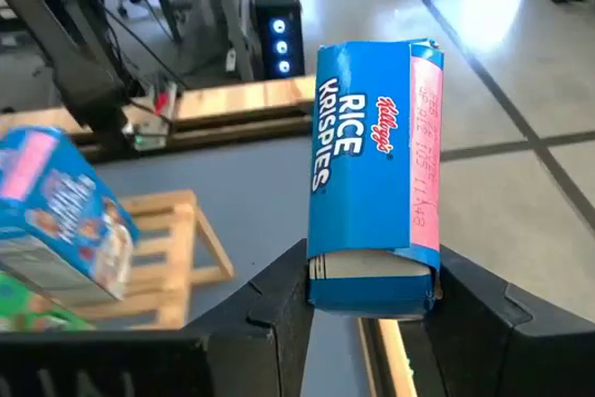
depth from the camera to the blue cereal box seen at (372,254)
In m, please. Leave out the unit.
0.089
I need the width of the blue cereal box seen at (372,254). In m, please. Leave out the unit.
0.034
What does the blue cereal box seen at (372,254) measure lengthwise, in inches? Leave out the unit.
2.9
